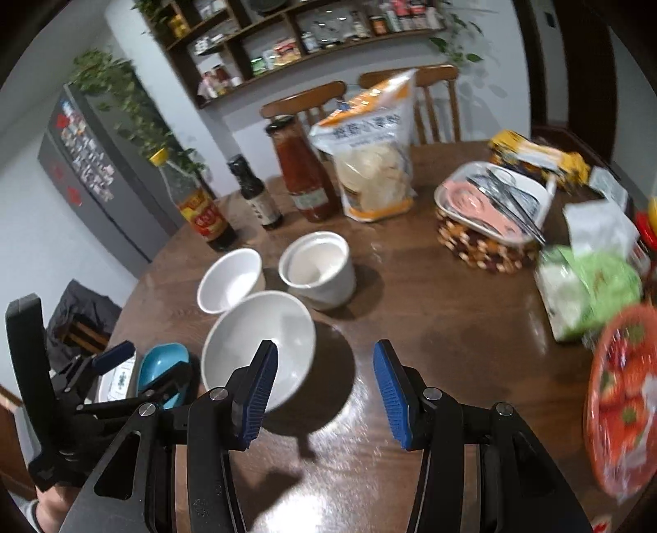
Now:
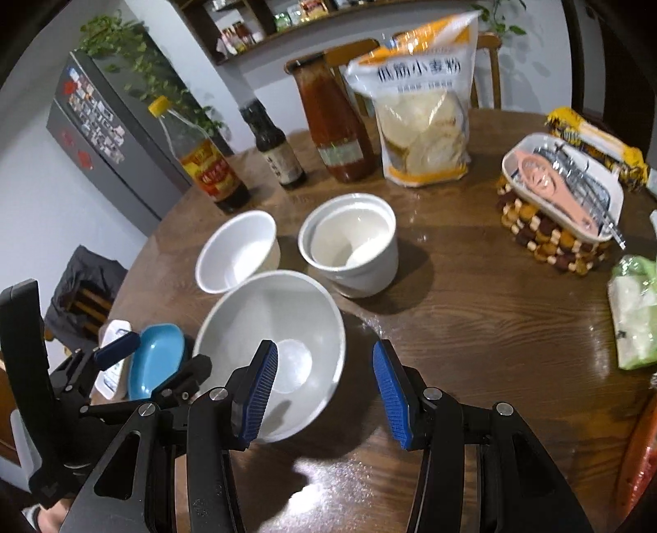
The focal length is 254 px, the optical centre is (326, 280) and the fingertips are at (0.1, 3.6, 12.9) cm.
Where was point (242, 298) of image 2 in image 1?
[238, 315]
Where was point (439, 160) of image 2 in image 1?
[387, 198]
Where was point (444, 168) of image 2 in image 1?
[392, 204]
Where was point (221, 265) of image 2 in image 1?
[218, 291]
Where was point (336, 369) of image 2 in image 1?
[308, 362]
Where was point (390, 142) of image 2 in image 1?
[347, 188]
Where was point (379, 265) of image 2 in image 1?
[339, 282]
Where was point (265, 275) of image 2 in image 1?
[256, 295]
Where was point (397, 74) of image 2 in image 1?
[349, 132]
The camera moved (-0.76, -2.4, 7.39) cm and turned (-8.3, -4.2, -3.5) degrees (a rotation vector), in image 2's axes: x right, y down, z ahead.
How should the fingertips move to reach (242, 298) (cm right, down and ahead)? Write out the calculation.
Match in image 1: (238, 315)
Lens distortion: small
With the camera's turn undone = (238, 315) rotated by (8.3, 4.2, 3.5) degrees = (258, 273)
Shift in y = 273 - 298 = -25 px
Pixels from centre = 273 - 280 = -7 px
Depth = (focal length * move down - pixels from centre * move ahead) / shift = (254 * (-2.4) - (-7) * 7.39) / (-25) = (-609.6 - (-51.73)) / (-25) = -557.87 / (-25) = 22.3 cm
Right of the camera ~ -7.7 cm
Down from the camera ~ 1.7 cm
From the fingertips = (right, down, depth) - fingertips = (-7.7, 1.7, 22.3) - (0.1, 3.6, 12.9) = (-7.8, -1.9, 9.4) cm
Between the fingers? no
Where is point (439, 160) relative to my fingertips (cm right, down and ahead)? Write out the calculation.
Match in image 1: (387, 198)
Lens distortion: too large to triangulate
Depth ~ 24.7 cm
Right of the camera ~ 13.0 cm
Down from the camera ~ -13.8 cm
From the fingertips = (right, down, depth) - fingertips = (13.0, -13.8, 24.7) - (0.1, 3.6, 12.9) = (12.9, -17.4, 11.8) cm
Between the fingers? no
